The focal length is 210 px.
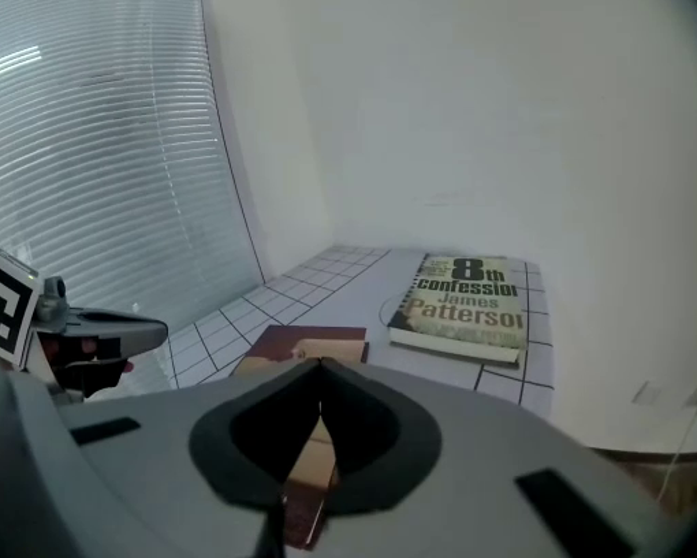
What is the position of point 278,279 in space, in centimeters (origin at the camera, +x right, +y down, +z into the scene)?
(-19.5, 0.4, 55.2)

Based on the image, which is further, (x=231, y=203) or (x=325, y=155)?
(x=325, y=155)

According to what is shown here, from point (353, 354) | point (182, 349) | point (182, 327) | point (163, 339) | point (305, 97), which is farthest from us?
point (305, 97)

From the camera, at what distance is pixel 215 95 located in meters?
0.341

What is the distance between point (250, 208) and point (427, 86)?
20.51 inches

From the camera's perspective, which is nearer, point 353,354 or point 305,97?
point 353,354

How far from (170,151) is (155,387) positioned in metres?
0.499

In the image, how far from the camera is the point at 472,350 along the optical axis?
0.726ft

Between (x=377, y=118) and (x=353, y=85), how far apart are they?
0.125m

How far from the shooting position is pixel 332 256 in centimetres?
63.8

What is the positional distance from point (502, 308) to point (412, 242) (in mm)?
340

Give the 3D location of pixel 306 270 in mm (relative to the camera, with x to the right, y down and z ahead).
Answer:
(-119, -25, 580)

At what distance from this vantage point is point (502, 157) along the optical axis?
33.6 centimetres

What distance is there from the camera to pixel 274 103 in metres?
0.458

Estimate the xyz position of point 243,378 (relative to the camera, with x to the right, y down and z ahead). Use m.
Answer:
(-0.044, 0.044, 0.079)

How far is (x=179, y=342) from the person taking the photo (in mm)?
338

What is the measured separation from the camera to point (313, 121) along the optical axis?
545mm

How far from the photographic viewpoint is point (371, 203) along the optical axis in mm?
576

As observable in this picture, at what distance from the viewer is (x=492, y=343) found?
205 millimetres

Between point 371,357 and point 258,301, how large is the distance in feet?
1.011

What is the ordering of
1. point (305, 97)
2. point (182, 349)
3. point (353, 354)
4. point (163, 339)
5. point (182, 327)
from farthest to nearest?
point (305, 97) → point (182, 327) → point (182, 349) → point (353, 354) → point (163, 339)

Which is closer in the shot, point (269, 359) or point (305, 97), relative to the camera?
point (269, 359)

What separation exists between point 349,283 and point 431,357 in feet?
0.832
